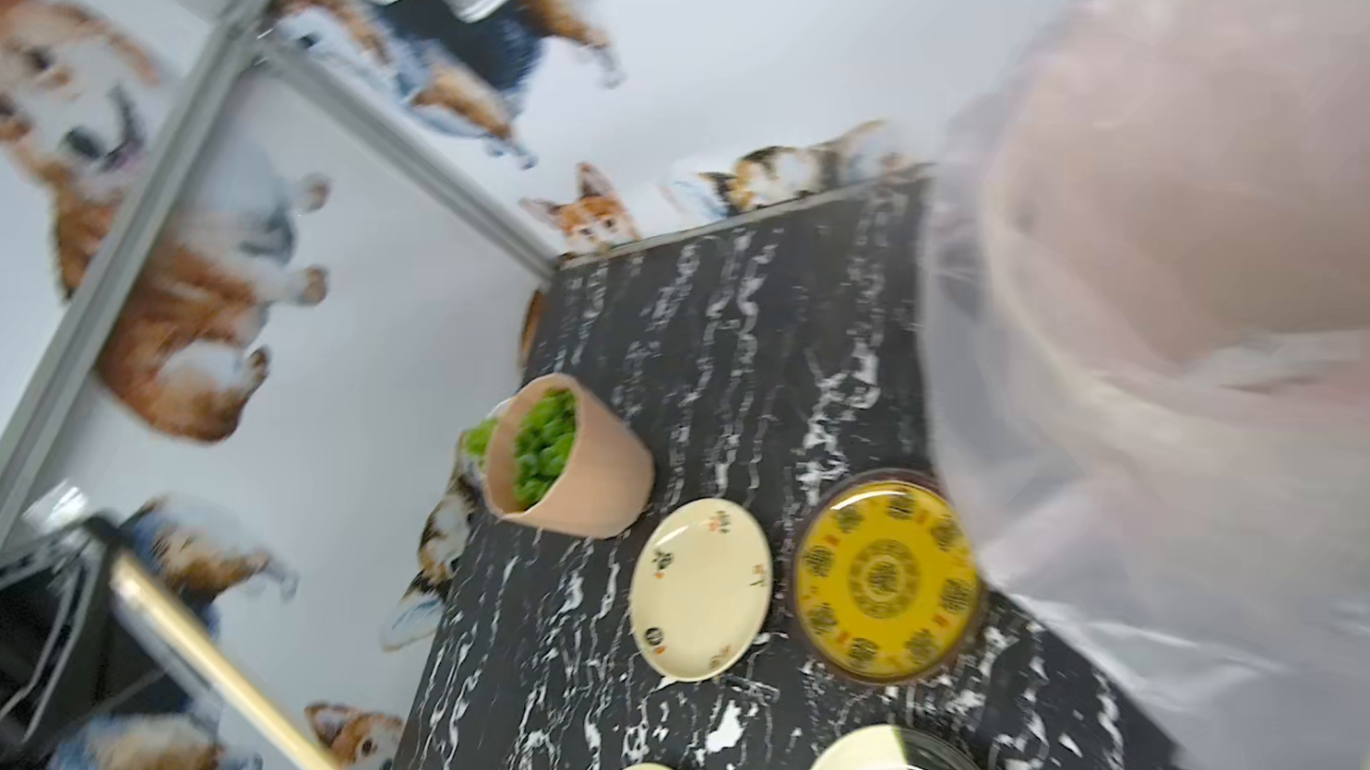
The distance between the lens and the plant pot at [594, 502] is 57 cm.
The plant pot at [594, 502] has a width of 17 cm.
